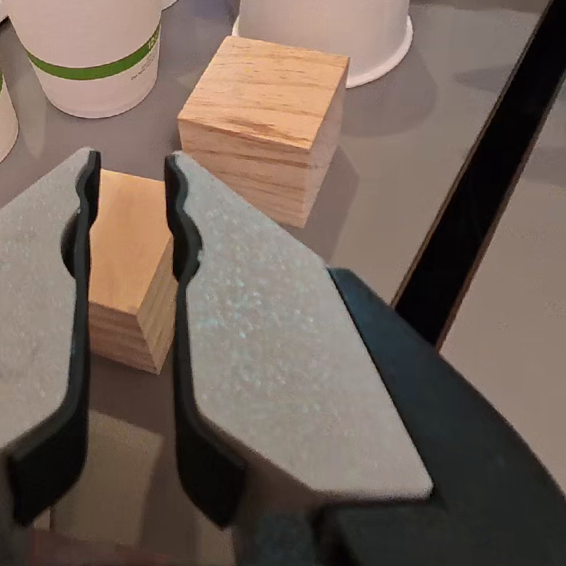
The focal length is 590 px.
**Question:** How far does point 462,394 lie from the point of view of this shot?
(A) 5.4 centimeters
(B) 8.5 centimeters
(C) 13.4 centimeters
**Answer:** B

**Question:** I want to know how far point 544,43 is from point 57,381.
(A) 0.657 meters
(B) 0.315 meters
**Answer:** B

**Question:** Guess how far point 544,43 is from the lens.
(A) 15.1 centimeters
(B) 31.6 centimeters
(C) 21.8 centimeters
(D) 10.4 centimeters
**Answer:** B

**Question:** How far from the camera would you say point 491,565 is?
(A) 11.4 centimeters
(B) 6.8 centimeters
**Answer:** B

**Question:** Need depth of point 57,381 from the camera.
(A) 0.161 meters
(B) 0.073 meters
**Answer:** B

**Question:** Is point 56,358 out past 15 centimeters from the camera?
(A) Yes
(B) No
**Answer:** B

